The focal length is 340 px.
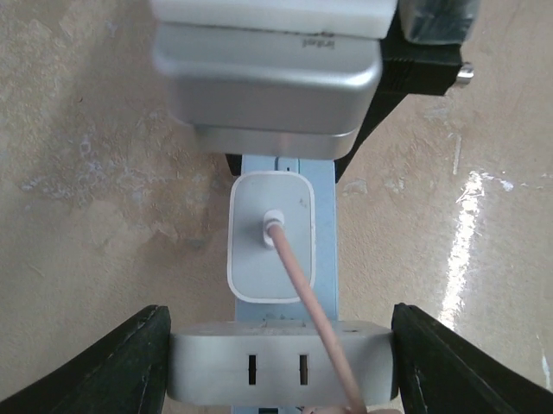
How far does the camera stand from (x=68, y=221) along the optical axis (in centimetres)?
17.4

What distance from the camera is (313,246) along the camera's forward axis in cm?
10.8

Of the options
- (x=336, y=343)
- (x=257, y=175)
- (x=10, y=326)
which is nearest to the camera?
(x=336, y=343)

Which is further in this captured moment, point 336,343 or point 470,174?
point 470,174

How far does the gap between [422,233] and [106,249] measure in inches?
6.53

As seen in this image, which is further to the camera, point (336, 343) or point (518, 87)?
point (518, 87)

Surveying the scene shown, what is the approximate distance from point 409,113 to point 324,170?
0.263ft

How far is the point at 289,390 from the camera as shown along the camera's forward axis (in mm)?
81

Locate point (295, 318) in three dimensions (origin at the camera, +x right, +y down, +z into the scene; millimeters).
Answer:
(6, 41, 125)

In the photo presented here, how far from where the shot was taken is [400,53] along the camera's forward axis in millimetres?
63

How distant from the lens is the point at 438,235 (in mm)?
182

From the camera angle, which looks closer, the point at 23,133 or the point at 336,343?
the point at 336,343

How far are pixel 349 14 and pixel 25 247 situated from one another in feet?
0.62

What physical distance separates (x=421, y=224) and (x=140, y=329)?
15.4cm

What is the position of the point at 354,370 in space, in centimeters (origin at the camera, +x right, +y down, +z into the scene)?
(1.9, 4.0, 8.2)

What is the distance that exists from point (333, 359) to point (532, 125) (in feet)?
0.68

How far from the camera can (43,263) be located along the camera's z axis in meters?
0.17

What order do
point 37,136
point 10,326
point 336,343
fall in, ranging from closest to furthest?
point 336,343 < point 10,326 < point 37,136

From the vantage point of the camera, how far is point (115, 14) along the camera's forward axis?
8.14 inches

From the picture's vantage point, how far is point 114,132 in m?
0.19

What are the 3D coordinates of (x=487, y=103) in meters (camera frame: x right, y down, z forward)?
(0.128, -0.064, 0.203)

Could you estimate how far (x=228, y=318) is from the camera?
0.17 metres

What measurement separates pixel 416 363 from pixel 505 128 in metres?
0.18
